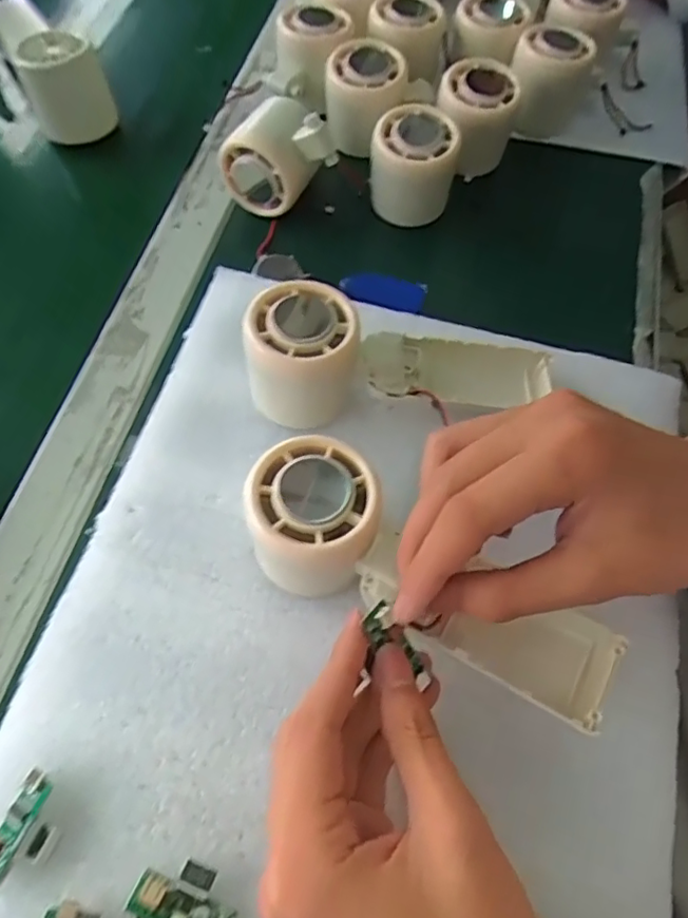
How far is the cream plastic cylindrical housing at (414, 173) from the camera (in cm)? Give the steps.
Endpoints: (414, 103), (414, 227)
True size ≈ 8.5 cm
Apparent size = 227 − 103 = 124 px
Focal length ≈ 610 px
Depth = focal length × true size ÷ apparent size = 610 × 8.5 ÷ 124 = 41.8 cm
